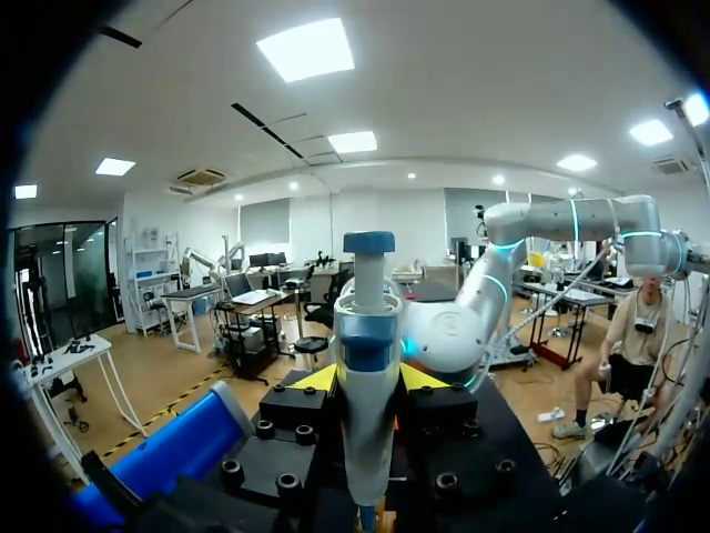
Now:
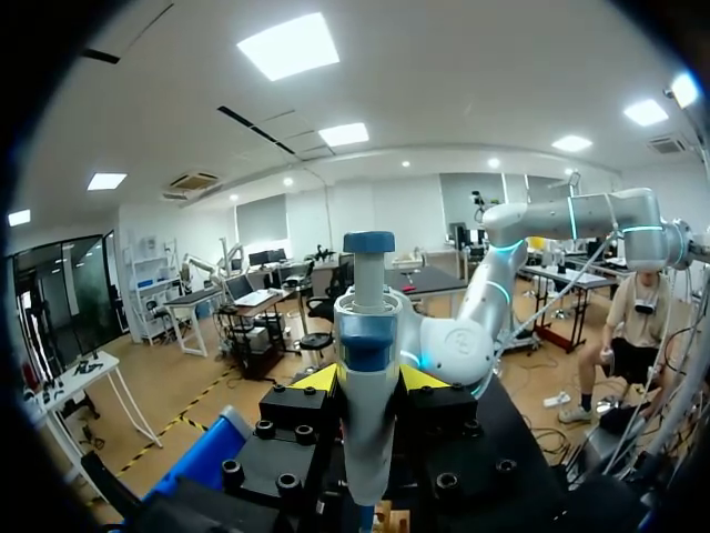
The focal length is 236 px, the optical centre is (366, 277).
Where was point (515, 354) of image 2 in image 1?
[510, 369]
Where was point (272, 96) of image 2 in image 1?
[285, 97]
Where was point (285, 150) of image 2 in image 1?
[294, 153]
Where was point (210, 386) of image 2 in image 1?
[200, 382]
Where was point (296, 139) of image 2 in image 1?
[305, 143]
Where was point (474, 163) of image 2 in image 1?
[479, 179]
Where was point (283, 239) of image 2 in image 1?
[284, 243]
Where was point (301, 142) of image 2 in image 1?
[309, 147]
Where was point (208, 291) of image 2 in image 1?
[206, 287]
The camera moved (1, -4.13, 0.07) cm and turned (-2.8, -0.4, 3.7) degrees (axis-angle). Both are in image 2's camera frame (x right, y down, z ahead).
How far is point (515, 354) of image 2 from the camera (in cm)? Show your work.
In image 1: (510, 369)
Lens distortion: too large to triangulate
Depth by eye: about 187.8 cm
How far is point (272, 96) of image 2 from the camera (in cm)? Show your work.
In image 1: (285, 97)
Lens distortion: too large to triangulate
Depth by eye: about 152.3 cm
